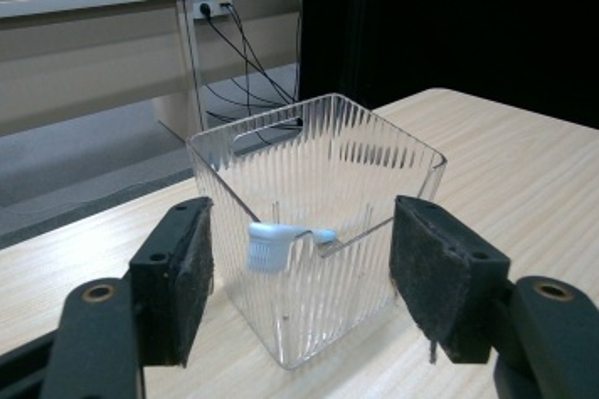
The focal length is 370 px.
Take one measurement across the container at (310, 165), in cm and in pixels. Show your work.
Physical size ≈ 13.9 cm
Edges: (297, 103), (362, 320)
Size in the image = √((362 - 297)² + (320 - 103)²) = 227 px
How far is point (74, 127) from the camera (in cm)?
215.2
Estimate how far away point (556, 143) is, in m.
0.41
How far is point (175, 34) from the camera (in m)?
1.41
